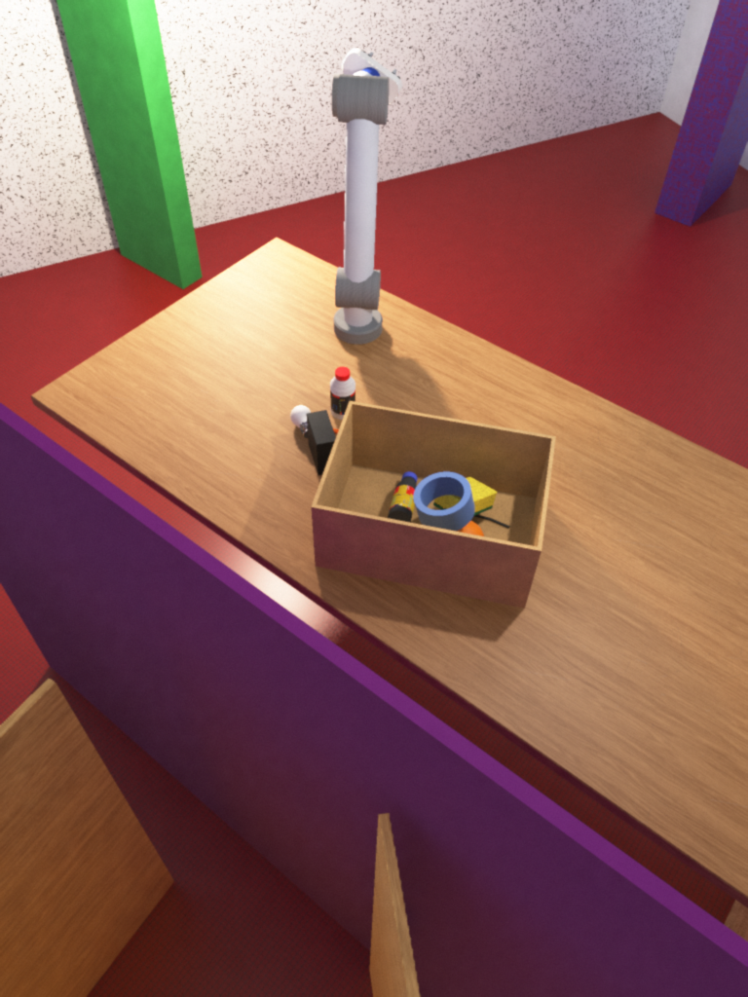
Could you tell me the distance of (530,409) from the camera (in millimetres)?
1769

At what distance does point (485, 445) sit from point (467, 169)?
116.80 inches

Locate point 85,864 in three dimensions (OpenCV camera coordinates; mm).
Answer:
(-529, 670, 1522)

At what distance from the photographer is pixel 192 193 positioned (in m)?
3.585

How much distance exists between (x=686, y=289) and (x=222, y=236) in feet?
6.587

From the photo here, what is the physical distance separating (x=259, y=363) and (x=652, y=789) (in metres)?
1.165

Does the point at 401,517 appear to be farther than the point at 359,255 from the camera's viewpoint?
No

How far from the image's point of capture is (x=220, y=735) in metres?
1.508

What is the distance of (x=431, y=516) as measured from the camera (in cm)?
139.4

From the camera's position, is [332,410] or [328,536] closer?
[328,536]

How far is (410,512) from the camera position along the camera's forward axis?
1.514 meters

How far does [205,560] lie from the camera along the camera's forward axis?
1.023 meters

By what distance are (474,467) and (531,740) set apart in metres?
0.525

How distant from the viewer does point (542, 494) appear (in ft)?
4.711

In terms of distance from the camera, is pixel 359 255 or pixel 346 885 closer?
pixel 346 885

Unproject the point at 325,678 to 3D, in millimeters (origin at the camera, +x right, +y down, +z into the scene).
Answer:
(-57, 212, 980)

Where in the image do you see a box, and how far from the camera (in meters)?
(319,438), 1.581 meters

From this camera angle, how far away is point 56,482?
1.188 metres
